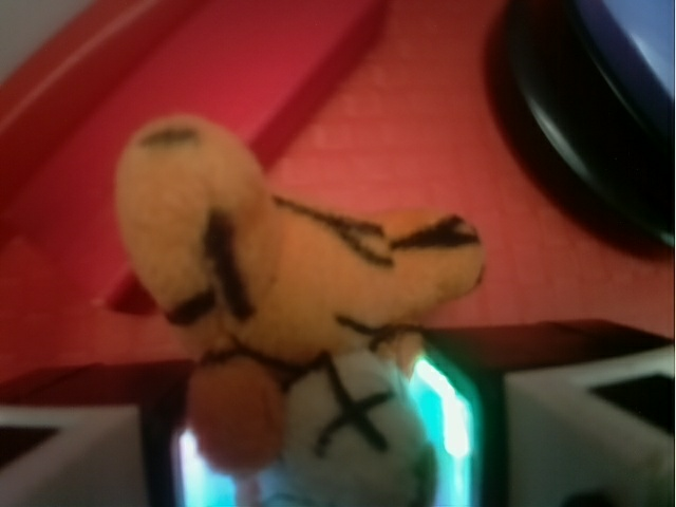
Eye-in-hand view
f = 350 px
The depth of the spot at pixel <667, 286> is 7.8 cm.
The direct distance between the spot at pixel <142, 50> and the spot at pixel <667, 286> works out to 13.6 cm.
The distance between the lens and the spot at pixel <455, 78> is 8.6 cm.
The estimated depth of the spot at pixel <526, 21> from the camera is 7.3 cm.
